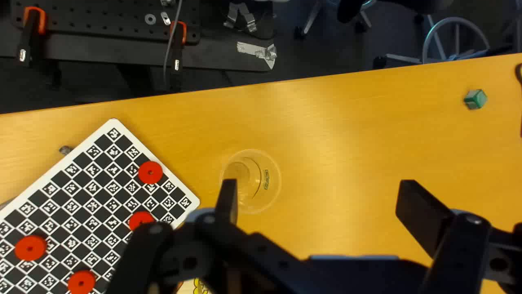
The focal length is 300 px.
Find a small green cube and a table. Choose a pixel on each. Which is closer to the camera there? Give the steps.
Small green cube: pixel (475, 99), depth ≈ 67.4 cm
Table: pixel (316, 194), depth ≈ 58.9 cm
Comparison: 58.9 < 67.4
Answer: table
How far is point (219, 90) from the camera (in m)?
0.54
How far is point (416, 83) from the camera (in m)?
0.66
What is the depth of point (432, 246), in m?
0.13
